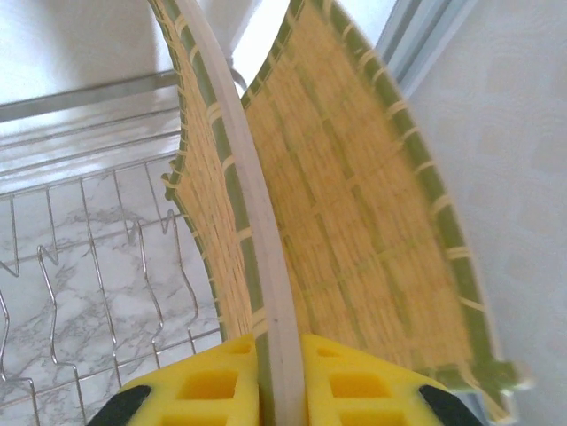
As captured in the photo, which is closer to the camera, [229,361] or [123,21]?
[229,361]

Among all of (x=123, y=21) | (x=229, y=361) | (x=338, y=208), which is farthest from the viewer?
(x=123, y=21)

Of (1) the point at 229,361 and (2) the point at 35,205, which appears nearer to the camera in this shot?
(1) the point at 229,361

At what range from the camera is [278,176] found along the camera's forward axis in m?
0.238

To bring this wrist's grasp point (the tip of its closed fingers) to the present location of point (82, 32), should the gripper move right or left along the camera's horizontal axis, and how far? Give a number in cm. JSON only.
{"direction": "left", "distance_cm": 12.4}

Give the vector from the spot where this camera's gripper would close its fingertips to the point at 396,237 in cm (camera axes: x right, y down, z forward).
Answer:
(5.2, -2.6, 7.0)

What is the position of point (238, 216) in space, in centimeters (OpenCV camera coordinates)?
(-0.9, 0.0, 7.1)

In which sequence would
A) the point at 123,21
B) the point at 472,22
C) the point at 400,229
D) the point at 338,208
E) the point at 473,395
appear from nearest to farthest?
the point at 473,395
the point at 400,229
the point at 338,208
the point at 123,21
the point at 472,22

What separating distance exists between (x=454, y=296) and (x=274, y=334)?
98 millimetres

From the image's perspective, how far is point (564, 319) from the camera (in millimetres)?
259

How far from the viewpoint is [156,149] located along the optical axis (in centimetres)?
34.3

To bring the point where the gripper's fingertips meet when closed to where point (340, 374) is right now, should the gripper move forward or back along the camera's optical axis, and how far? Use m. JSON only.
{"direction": "back", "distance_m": 0.023}

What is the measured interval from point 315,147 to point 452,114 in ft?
0.571

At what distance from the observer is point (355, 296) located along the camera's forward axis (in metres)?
0.188

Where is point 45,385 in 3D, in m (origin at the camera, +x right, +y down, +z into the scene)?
(-0.199, 0.142, 0.289)

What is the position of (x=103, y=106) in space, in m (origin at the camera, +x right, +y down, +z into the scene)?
(-0.142, -0.086, 0.272)

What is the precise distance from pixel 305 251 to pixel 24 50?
21.2 cm

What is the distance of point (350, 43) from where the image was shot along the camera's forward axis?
0.171 m

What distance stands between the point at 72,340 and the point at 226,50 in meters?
0.277

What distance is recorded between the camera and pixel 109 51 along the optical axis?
9.16 inches

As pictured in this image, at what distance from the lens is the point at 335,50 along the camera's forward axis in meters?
0.179

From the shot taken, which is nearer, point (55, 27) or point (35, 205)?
point (55, 27)

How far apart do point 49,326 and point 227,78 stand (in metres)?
0.324

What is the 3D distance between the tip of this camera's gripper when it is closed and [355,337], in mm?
106

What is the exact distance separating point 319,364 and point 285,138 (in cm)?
17.6

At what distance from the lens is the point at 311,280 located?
0.217 metres

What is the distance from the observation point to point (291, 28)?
20.1 cm
